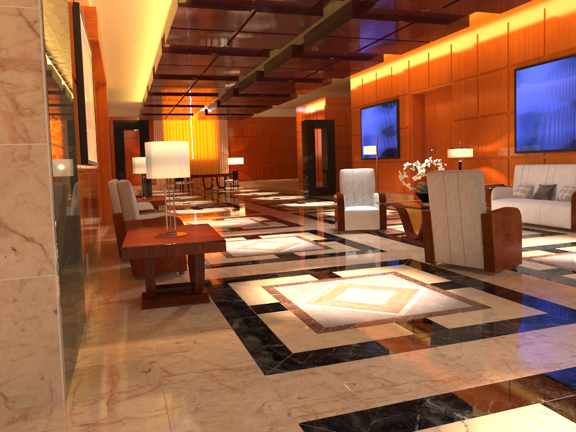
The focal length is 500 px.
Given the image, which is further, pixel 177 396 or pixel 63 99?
pixel 63 99

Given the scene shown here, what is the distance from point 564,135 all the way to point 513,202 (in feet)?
4.12

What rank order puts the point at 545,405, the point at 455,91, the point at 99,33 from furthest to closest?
the point at 455,91, the point at 99,33, the point at 545,405

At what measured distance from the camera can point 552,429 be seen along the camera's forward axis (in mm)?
1948

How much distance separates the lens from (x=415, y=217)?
6.67m

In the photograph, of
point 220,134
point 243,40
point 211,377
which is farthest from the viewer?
point 220,134

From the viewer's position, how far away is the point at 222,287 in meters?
4.42

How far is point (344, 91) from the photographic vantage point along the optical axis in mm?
21779

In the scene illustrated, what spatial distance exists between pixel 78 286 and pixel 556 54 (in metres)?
7.80

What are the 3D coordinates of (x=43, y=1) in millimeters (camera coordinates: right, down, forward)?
(-1101, -875, 2246)

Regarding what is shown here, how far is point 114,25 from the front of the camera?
35.3ft

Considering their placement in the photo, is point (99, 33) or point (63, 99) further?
point (99, 33)

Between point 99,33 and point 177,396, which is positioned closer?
point 177,396

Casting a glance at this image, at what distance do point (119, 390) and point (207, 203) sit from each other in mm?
12407

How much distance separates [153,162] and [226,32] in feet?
16.9

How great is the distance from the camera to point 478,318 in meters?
3.33

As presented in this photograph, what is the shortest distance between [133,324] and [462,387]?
2.19 m

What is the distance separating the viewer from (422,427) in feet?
6.53

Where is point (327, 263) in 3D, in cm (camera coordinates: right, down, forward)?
(42, 72, 531)

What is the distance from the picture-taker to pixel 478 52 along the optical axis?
9.54 m

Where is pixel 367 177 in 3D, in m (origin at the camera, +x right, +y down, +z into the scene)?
(1.25, -0.29, 7.89)

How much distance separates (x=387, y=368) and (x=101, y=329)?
192 cm

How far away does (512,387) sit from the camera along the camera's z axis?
2311 mm
